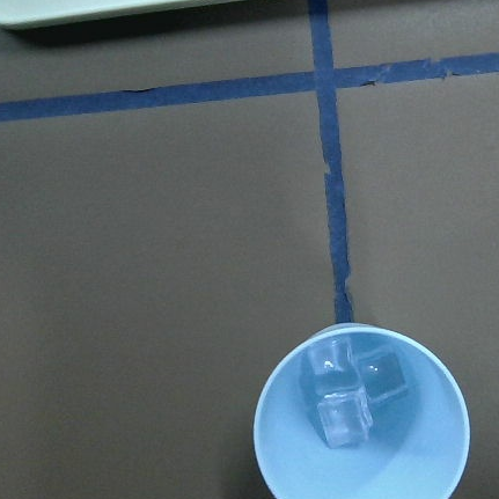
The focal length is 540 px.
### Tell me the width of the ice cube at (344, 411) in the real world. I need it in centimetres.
About 2.4 cm.

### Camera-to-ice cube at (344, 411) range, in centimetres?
About 26.2 cm.

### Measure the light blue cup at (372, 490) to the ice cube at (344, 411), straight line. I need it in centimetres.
About 4.8 cm.

